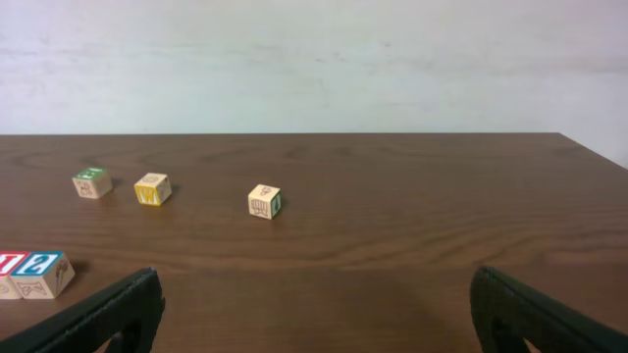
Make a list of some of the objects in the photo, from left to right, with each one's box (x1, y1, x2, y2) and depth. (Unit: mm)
- wooden alphabet block: [11, 251, 75, 299]; 271 mm
- wooden alphabet block: [73, 168, 112, 199]; 406 mm
- wooden alphabet block: [134, 173, 172, 206]; 392 mm
- wooden alphabet block: [248, 184, 282, 220]; 376 mm

